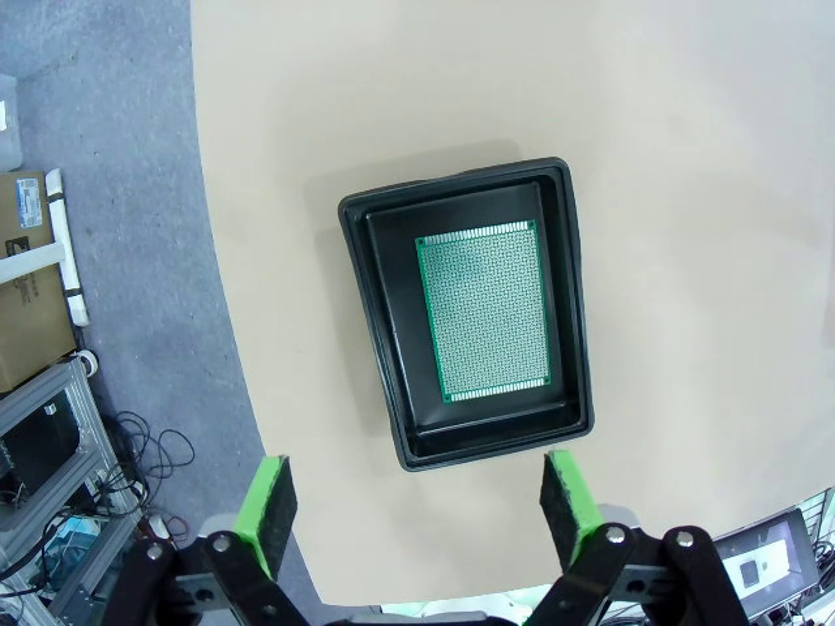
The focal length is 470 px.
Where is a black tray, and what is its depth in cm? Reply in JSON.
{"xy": [436, 431], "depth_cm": 33.6}
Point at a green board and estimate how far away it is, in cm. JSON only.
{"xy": [479, 273], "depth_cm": 30.4}
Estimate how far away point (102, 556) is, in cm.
105.1
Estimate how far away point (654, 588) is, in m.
0.090
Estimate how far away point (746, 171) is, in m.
0.285
